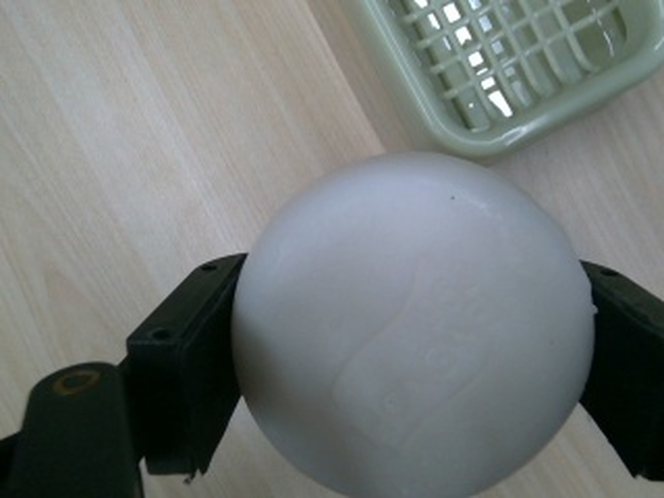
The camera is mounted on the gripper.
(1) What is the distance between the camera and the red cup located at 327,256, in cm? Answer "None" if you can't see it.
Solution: None
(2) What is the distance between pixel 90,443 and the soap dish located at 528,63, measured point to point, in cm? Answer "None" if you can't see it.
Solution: Straight line: 16.4 centimeters.
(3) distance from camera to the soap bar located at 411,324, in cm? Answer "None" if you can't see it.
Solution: Roughly 7.0 centimeters from the viewpoint.
